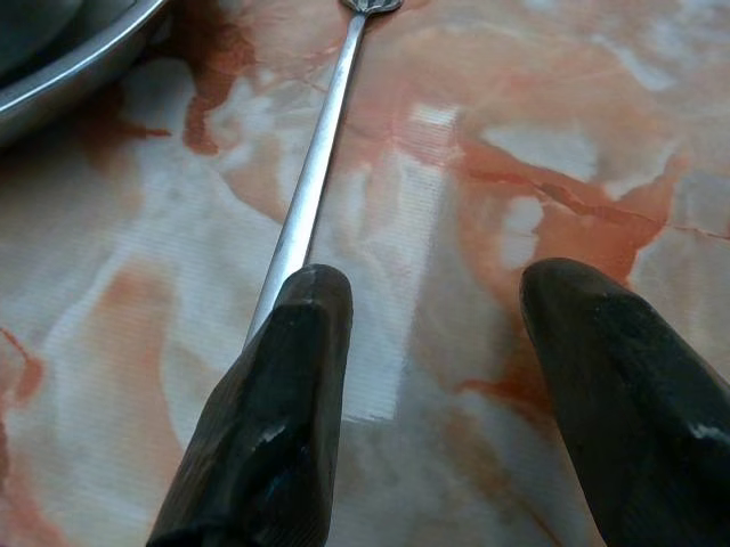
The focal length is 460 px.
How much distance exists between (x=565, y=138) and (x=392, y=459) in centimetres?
10.7

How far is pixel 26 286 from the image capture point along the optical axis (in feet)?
0.36

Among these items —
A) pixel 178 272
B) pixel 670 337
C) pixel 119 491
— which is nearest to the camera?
pixel 670 337

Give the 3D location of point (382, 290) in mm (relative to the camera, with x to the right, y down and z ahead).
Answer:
(4, 6, 116)

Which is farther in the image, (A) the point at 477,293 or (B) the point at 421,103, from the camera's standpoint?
(B) the point at 421,103

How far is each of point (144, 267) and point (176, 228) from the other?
1.3cm

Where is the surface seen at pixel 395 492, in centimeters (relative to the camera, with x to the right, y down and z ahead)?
(0.6, 4.6, 9.5)

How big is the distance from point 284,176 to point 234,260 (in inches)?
1.11

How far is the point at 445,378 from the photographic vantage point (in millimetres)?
106

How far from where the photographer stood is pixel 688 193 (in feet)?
0.45

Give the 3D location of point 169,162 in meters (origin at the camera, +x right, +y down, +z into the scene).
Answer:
(-0.054, -0.029, 0.128)

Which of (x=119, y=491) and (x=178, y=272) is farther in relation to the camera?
(x=178, y=272)

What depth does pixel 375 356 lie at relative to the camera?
108 millimetres

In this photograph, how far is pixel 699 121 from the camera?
0.15 meters

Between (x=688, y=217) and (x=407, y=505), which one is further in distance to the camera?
(x=688, y=217)

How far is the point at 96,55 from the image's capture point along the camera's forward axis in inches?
3.86

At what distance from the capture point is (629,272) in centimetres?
12.3

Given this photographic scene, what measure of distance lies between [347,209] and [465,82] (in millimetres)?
62

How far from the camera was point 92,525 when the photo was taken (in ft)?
0.30

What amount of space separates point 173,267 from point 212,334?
2.1 cm

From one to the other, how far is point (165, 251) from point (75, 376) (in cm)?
3.5

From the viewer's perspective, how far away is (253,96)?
0.460ft

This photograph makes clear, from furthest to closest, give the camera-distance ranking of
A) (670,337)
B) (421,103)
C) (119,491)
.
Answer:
(421,103) > (119,491) > (670,337)
